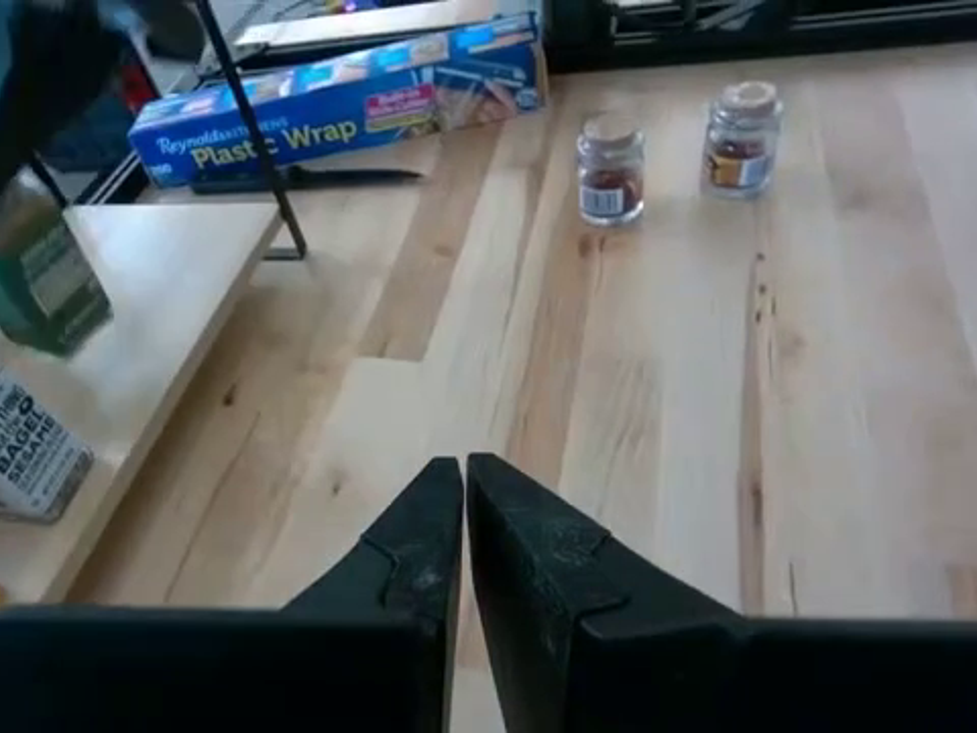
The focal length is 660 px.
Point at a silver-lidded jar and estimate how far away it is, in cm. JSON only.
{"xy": [745, 113], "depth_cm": 37.6}
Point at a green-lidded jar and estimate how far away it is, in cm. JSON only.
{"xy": [9, 241], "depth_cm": 27.8}
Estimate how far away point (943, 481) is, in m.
0.27
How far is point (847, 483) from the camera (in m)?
0.28
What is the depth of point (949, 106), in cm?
41.9
